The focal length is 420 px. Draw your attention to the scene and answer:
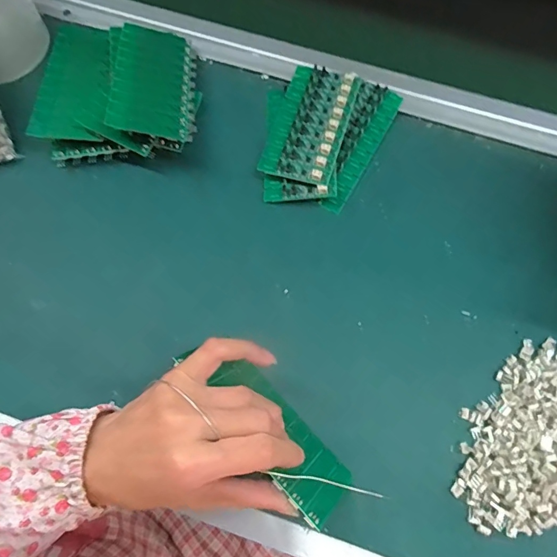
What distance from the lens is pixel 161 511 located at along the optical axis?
0.413 metres

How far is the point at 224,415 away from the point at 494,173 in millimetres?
326

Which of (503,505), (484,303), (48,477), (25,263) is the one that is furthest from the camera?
(25,263)

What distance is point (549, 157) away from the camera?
397 millimetres

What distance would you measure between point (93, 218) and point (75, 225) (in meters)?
0.020

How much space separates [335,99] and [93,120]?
217mm

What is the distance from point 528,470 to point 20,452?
331 mm

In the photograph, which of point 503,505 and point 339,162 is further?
point 339,162

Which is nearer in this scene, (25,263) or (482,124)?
(482,124)

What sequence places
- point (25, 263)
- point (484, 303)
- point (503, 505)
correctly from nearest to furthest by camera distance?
1. point (503, 505)
2. point (484, 303)
3. point (25, 263)

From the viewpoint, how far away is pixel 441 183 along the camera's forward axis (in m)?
0.391

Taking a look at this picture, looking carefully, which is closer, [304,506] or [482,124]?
[304,506]

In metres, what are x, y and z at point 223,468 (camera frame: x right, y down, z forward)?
(-0.029, 0.099, 0.215)

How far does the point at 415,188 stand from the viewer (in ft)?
1.281

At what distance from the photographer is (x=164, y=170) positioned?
405 mm

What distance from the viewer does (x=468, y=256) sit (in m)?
0.365

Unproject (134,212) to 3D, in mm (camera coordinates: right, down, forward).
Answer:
(-147, -66, 437)

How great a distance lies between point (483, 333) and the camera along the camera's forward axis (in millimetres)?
337

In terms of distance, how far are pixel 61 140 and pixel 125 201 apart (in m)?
0.076

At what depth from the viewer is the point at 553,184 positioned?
1.265 ft

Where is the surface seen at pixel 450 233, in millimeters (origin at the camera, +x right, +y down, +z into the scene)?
(150, -39, 373)

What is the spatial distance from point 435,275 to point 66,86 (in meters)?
0.367

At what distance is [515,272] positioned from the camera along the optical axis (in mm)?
361
